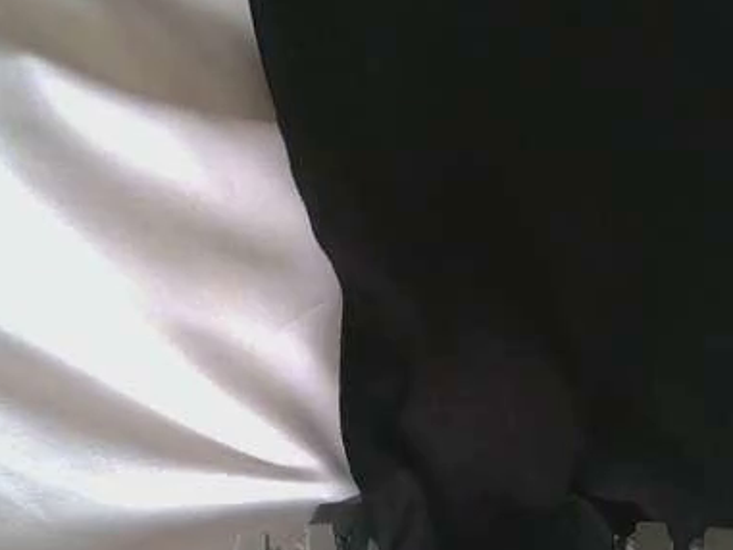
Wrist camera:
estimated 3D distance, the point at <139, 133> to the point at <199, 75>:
0.028 m
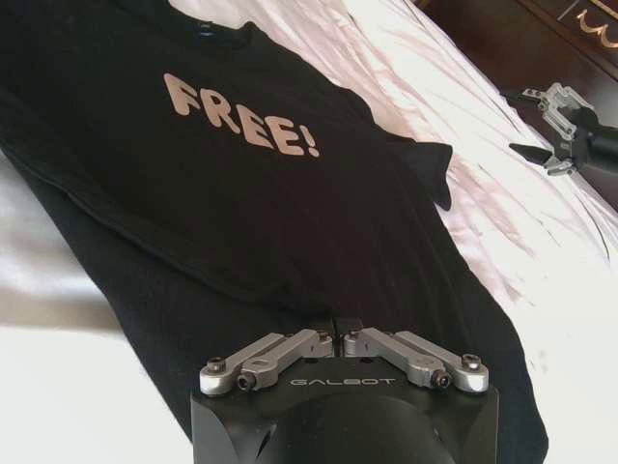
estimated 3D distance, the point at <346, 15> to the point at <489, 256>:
0.760 m
